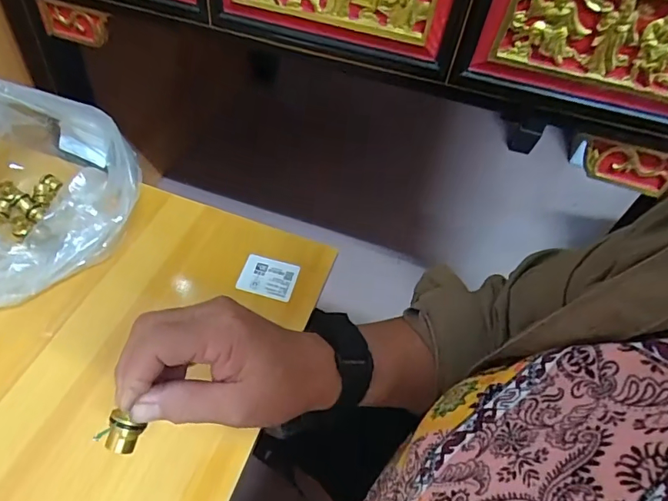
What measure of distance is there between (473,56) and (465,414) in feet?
1.269

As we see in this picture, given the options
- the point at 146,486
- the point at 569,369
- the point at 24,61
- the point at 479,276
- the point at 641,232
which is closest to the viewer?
the point at 569,369

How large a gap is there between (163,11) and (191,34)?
4.2 centimetres

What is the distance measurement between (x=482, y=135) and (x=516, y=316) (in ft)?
3.888

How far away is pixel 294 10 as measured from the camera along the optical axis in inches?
20.03

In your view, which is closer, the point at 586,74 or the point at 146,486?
the point at 146,486

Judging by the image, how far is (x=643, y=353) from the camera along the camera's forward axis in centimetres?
19.7

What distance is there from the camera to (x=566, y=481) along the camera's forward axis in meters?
0.190

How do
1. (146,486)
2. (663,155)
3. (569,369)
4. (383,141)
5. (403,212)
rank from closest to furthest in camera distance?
(569,369) → (146,486) → (663,155) → (383,141) → (403,212)

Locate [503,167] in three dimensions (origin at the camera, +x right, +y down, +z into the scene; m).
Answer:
(0.541, -0.267, 1.563)

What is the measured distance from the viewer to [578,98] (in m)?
0.499

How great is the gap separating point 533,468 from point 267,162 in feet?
4.038

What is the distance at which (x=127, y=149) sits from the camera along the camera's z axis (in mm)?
470

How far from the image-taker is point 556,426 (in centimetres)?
20.8

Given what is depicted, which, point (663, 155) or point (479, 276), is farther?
point (479, 276)

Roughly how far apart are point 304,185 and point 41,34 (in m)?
0.942

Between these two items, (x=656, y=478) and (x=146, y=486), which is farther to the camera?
(x=146, y=486)

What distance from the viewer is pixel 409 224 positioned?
169.6 centimetres

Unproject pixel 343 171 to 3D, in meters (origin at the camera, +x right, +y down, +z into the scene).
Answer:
(0.027, -0.244, 1.455)

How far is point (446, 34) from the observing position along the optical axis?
0.483 meters

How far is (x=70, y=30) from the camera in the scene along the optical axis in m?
0.624

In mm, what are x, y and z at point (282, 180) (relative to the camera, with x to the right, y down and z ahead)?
(-165, -219, 1468)

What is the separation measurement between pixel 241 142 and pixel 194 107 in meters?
0.331
